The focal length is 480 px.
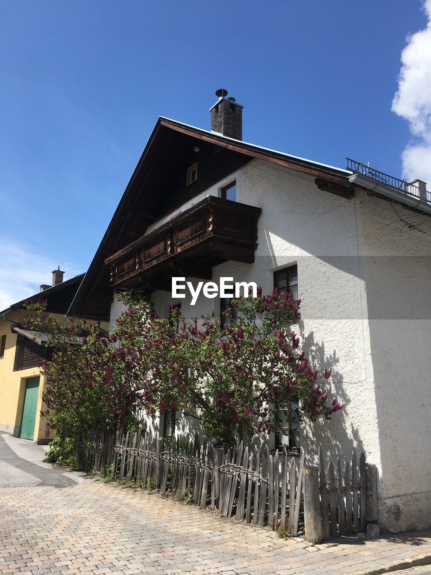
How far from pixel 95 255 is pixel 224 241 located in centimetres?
781

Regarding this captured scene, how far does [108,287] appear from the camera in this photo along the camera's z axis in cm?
1766

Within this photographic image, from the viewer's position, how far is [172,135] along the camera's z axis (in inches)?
561

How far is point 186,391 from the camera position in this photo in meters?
9.34

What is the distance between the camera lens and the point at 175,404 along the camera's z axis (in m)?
9.45

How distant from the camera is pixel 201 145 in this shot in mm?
13727

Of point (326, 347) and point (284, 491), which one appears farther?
point (326, 347)

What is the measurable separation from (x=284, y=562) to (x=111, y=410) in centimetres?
725

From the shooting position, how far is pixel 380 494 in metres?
7.29

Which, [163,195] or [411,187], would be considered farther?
[163,195]

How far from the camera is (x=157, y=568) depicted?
5527 millimetres

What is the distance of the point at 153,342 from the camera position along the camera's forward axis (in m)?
10.2

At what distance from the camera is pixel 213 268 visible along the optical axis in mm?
12156

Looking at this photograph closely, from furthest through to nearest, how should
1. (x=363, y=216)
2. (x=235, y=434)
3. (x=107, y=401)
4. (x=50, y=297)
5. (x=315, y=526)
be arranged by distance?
(x=50, y=297) → (x=107, y=401) → (x=235, y=434) → (x=363, y=216) → (x=315, y=526)

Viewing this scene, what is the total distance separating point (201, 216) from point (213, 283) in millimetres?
1959

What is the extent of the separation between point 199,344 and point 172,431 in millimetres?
3676

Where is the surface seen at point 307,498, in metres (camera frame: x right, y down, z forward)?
(1.26, 2.87, 6.57)

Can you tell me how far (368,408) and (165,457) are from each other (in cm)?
438

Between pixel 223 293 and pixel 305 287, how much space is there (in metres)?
2.74

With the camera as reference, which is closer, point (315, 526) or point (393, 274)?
point (315, 526)

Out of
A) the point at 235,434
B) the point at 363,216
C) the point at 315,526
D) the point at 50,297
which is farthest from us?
the point at 50,297

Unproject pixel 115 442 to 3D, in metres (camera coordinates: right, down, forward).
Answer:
(-2.47, 3.80, 11.87)

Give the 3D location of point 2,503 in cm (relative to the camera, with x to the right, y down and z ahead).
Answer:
(-383, 388, 867)
